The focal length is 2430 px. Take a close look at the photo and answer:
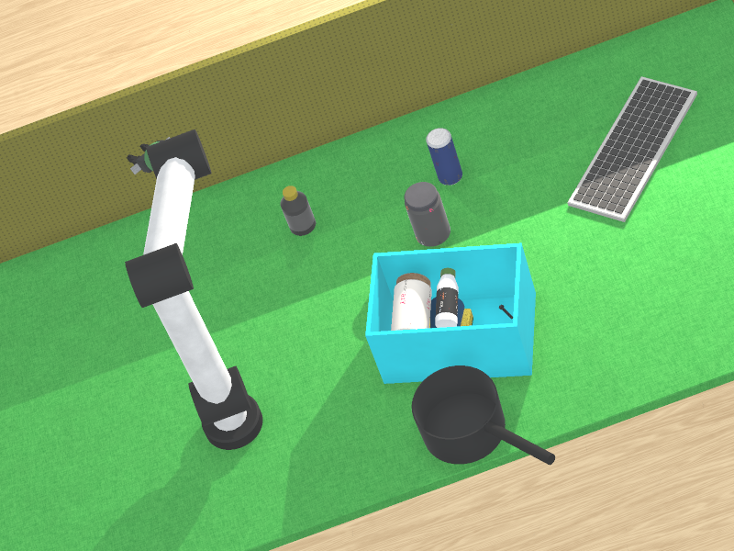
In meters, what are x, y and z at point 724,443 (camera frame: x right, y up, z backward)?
(0.799, -0.374, -5.441)

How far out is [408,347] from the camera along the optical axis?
476.5 centimetres

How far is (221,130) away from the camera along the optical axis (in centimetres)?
516.8

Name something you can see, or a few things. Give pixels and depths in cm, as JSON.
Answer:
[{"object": "bottle", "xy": [447, 299], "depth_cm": 478.2}]

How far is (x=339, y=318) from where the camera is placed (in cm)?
499.9

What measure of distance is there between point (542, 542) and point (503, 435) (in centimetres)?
83.7

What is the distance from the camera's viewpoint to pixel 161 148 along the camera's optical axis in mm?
4634

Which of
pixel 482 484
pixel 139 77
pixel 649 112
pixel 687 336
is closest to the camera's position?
pixel 687 336

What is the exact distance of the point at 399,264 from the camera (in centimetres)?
486.8

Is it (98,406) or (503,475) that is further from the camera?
(503,475)

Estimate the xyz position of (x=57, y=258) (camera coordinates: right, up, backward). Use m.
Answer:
(-0.670, 0.037, -5.264)

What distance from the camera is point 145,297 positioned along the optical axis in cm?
442.4

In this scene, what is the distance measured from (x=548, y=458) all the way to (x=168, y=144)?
93.3 centimetres

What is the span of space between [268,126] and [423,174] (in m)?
0.347

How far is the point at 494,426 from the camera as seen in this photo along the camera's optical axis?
4.640 m

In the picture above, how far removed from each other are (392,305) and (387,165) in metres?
0.389

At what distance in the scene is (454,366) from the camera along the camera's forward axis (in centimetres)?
474.6

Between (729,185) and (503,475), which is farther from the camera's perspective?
(503,475)
